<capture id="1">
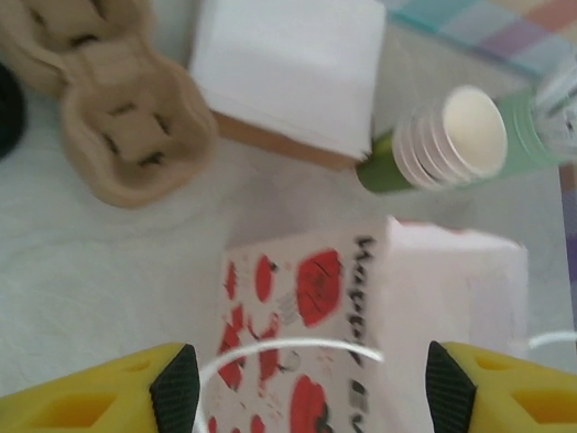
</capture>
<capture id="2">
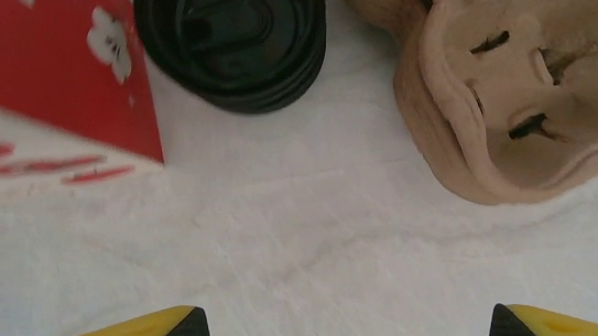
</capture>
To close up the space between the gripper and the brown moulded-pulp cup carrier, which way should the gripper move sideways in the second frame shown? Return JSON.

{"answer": "right"}

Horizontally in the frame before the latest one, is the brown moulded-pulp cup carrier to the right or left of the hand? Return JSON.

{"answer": "left"}

